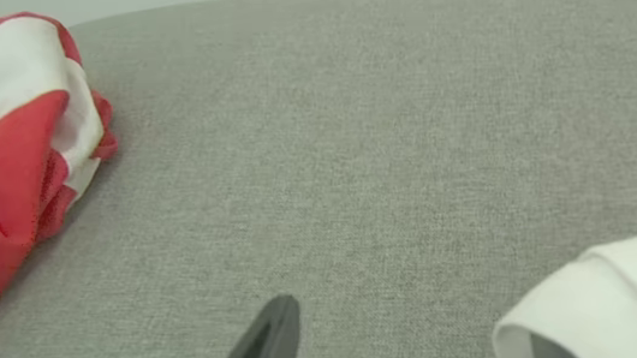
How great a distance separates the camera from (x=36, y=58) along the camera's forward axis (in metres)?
0.268

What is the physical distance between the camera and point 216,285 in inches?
8.60

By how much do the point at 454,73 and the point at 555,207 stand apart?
3.78 inches

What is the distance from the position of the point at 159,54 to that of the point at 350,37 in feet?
0.388

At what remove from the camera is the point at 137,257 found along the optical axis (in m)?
0.243

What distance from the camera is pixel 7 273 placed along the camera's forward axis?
0.244 m

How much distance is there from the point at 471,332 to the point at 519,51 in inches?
6.05

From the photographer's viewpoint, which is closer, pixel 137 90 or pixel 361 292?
pixel 361 292

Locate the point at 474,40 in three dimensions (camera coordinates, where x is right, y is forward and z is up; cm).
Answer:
(7.5, 29.1, 6.6)

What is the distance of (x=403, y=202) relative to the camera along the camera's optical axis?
0.724 feet

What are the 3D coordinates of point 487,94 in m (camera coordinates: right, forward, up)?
(0.073, 0.255, 0.036)

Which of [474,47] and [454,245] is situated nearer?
[454,245]

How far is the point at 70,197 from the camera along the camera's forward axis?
269mm

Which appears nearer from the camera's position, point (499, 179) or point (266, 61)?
point (499, 179)

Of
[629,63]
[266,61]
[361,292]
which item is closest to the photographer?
[361,292]

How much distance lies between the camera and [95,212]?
0.898ft

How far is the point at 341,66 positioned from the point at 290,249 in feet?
0.390

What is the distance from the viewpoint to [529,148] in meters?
0.223

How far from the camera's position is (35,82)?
262 mm

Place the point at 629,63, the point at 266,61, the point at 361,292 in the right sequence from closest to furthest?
1. the point at 361,292
2. the point at 629,63
3. the point at 266,61

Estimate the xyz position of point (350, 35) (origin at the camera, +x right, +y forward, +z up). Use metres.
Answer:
(0.018, 0.326, 0.073)

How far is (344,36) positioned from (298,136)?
0.268 ft
